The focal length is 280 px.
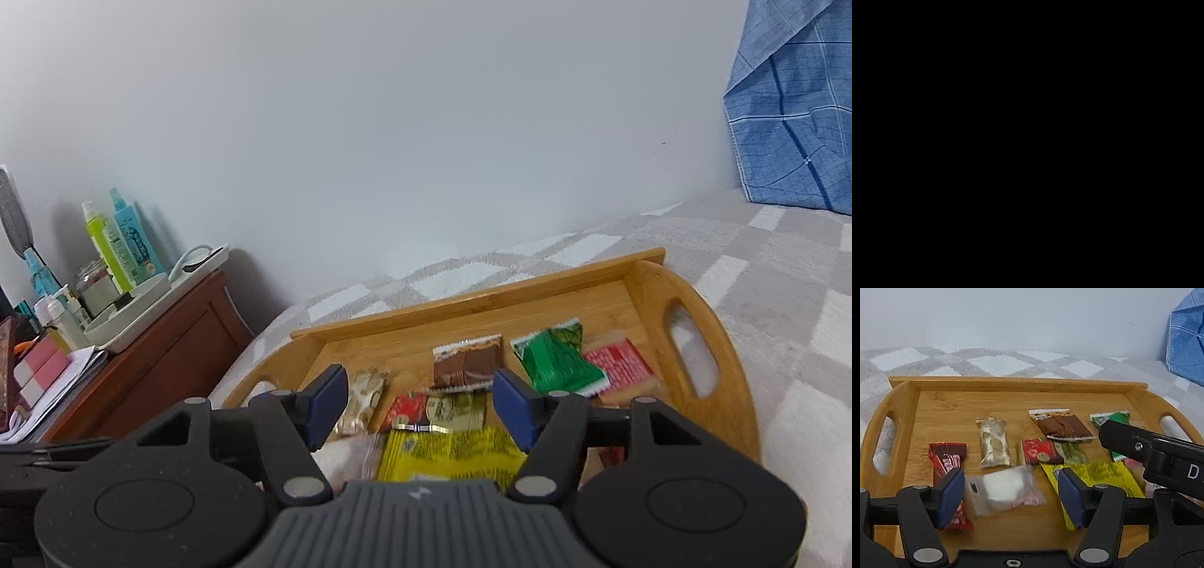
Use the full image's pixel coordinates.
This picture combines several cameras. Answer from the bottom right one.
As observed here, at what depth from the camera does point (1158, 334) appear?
650 millimetres

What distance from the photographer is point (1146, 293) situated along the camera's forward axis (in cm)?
57.2

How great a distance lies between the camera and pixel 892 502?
0.092 metres

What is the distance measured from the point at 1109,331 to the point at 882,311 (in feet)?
1.628

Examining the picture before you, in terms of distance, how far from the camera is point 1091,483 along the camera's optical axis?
258 millimetres

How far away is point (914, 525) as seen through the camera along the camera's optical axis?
74 mm

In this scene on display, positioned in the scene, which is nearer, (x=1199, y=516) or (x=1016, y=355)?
(x=1199, y=516)

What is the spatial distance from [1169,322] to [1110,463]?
0.535 meters

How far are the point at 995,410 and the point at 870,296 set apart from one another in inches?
14.20

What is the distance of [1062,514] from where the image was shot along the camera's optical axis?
0.240 meters

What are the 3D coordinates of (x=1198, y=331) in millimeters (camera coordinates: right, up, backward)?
(447, 245, -627)

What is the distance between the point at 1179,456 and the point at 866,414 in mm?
349

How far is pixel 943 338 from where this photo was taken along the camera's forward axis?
0.538 meters

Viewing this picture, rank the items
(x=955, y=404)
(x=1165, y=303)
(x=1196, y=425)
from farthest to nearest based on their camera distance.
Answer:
(x=1165, y=303), (x=1196, y=425), (x=955, y=404)

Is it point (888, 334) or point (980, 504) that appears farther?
point (888, 334)

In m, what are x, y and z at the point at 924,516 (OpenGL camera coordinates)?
(-0.032, -0.028, -0.079)

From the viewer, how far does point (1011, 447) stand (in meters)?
0.299
